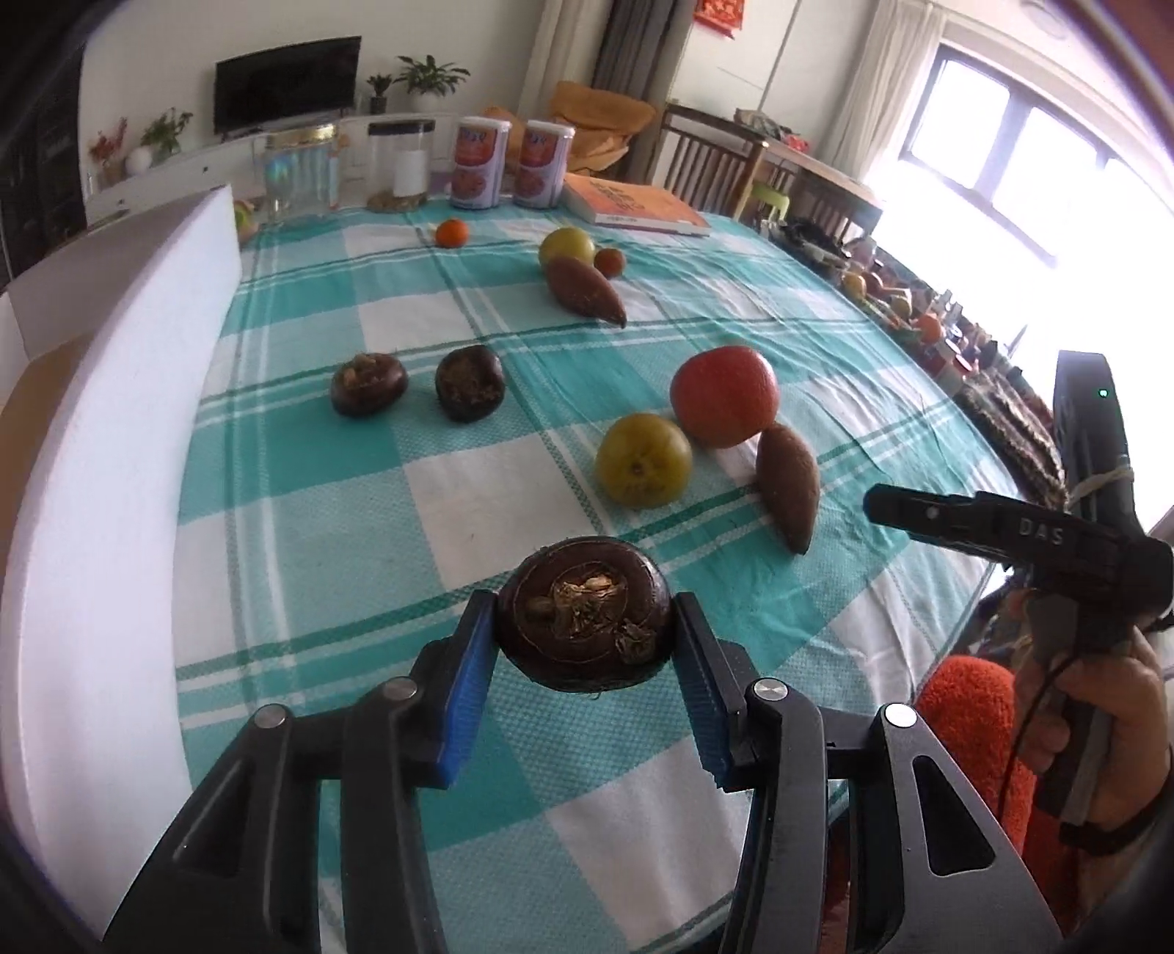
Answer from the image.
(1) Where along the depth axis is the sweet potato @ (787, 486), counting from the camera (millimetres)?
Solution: Maybe 244 millimetres.
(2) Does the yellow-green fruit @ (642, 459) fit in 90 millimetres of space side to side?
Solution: Yes
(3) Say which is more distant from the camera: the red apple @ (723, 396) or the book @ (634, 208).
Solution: The book is farther.
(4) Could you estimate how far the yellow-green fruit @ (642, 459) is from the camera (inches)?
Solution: Estimated at 9 inches.
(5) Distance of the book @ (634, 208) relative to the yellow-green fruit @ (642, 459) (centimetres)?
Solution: Close to 49 centimetres.
